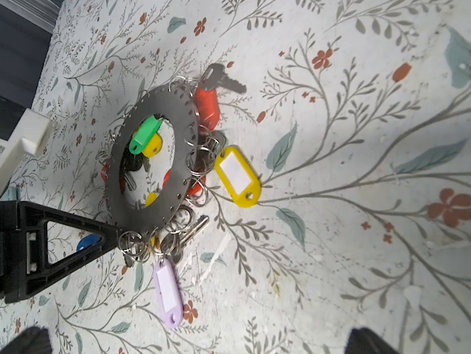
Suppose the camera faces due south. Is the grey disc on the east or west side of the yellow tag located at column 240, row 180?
east
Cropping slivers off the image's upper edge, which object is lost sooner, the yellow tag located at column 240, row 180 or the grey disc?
the grey disc
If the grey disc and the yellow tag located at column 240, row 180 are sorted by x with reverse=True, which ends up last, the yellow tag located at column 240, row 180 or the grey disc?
the grey disc
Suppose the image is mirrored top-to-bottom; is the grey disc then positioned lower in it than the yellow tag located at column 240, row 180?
yes
